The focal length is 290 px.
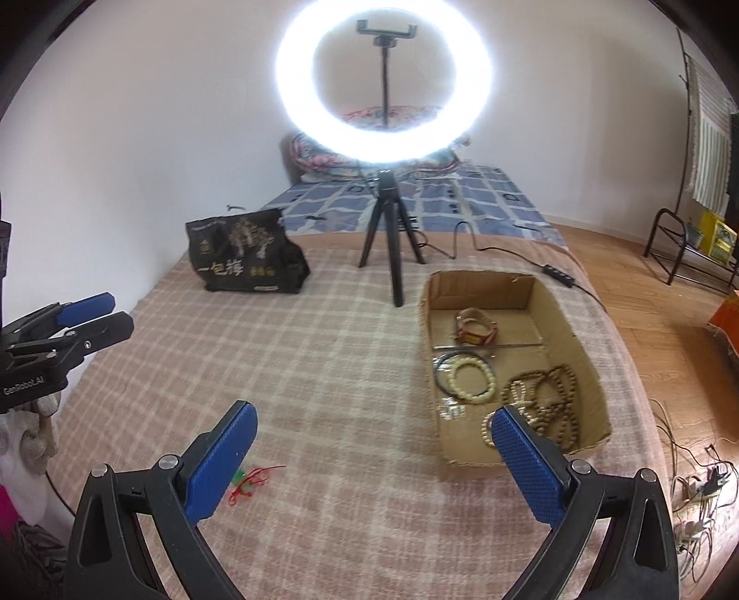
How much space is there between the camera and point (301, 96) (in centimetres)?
26.8

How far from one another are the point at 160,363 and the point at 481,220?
800 mm

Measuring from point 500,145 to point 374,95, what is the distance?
29.58 inches

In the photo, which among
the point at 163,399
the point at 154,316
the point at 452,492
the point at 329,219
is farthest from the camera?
the point at 329,219

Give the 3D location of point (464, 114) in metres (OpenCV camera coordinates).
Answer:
(0.118, -0.263, 0.278)

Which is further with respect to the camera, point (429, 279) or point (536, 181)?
point (536, 181)

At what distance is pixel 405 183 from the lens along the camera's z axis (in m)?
1.021

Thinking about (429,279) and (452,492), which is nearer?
(452,492)

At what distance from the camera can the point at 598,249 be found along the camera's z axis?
120.9 cm

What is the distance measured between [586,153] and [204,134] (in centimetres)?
189.0

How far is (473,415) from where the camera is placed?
0.270 metres

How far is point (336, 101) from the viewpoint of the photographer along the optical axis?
1.241m

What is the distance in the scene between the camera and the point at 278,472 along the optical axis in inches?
9.65

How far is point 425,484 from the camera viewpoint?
22.8 cm

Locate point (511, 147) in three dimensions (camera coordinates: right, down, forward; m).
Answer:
(0.792, -0.985, 1.246)

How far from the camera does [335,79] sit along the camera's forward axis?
1.144m

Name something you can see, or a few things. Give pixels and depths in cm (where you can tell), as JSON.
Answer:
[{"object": "cardboard box", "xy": [549, 300], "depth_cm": 32.1}, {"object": "leather-strap watch", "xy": [475, 327]}, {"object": "cream bead bracelet", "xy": [469, 381]}]

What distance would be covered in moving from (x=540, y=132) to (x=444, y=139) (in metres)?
1.444
